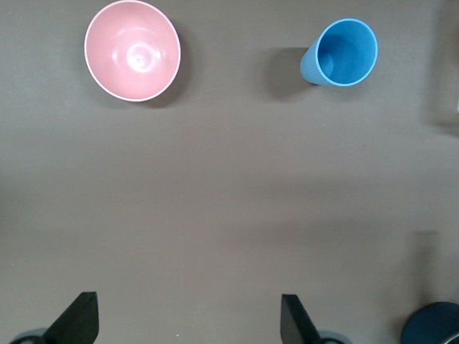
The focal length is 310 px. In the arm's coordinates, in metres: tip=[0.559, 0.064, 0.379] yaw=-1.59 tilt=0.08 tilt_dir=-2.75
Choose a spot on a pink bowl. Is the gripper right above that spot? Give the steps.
Pink bowl: at (131, 44)
Where the gripper would land: (197, 181)
Error right in the image ≈ -0.096 m
Error up in the image ≈ 0.214 m
Image right, in the arm's axes = (cos(yaw), sin(yaw)) = (cos(-1.59), sin(-1.59)) = (-0.019, -1.000)
Image up, in the arm's axes = (-sin(yaw), cos(yaw)) = (1.000, -0.019)
Move = error right × image right + error up × image up = -0.096 × (-0.019, -1.000) + 0.214 × (1.000, -0.019) = (0.216, 0.092) m
Goal = tip + move = (0.559, 0.064) + (0.216, 0.092) = (0.775, 0.156) m
Length of the move = √(0.216² + 0.092²) = 0.235 m
Lined up (within 0.02 m)? 0.235 ≥ 0.02, so no
